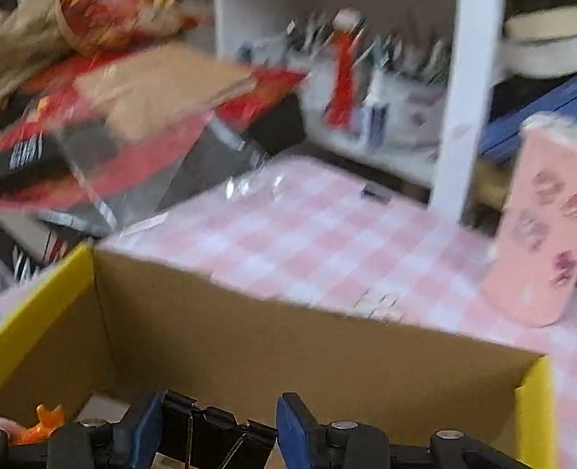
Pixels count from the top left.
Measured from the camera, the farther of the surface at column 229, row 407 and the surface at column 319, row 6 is the surface at column 319, row 6.
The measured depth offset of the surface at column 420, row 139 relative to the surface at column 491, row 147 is 137 mm.
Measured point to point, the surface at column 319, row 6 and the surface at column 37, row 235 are 891 mm apart.
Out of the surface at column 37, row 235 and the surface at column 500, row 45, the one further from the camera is the surface at column 37, row 235.
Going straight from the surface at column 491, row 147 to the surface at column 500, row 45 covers 124 mm.
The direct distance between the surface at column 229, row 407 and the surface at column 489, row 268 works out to 264 mm.
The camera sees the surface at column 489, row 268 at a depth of 406 mm.
